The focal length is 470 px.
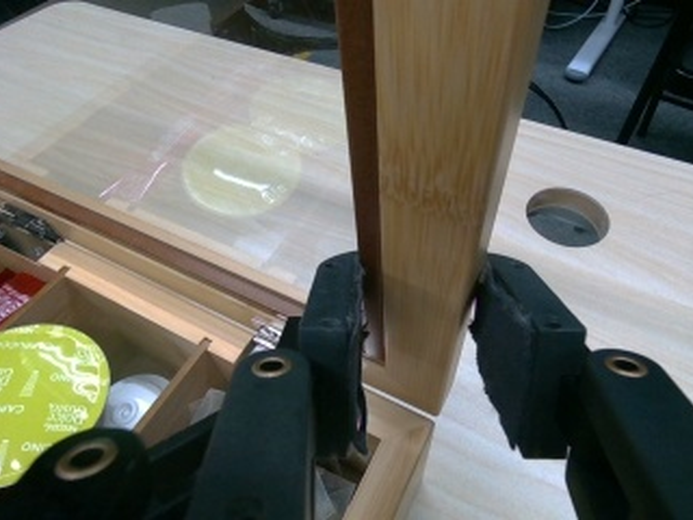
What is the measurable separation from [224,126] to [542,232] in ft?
0.79

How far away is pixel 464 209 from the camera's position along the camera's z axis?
0.07m

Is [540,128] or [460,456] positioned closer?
[460,456]

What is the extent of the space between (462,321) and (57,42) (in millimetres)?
515

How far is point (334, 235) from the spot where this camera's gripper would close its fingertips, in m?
0.18

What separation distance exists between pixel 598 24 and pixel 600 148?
162.0 centimetres

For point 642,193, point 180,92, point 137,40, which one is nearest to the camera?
point 642,193

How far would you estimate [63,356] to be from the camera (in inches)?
6.55

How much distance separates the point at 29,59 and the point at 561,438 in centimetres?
52.9

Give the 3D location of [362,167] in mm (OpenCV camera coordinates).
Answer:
(3, -15, 76)

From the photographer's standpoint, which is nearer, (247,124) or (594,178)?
(594,178)

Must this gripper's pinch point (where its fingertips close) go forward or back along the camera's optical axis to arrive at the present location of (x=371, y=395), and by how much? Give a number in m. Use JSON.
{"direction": "forward", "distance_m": 0.031}

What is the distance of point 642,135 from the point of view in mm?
1232

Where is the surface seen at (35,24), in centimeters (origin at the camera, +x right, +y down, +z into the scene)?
(-30.5, -23.2, 48.2)

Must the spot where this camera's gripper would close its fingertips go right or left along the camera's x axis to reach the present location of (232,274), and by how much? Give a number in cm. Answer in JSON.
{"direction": "left", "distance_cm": 5.6}

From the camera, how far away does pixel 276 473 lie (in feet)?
0.16

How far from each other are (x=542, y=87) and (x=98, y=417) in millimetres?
1553

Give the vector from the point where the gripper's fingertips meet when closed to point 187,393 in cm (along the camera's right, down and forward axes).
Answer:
(-6.9, 3.8, 4.8)

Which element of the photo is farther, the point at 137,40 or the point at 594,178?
the point at 137,40

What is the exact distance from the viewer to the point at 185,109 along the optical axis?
0.38 m

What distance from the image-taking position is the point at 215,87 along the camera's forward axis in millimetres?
393

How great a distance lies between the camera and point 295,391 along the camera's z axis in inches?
2.48

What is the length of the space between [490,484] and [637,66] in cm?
171.4

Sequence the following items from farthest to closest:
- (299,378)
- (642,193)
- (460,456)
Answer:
(642,193) > (460,456) > (299,378)

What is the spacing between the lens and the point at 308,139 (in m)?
0.34

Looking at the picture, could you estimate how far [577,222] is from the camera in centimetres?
28.7

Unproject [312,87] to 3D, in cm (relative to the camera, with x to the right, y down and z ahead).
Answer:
(-2.7, -14.0, 38.5)
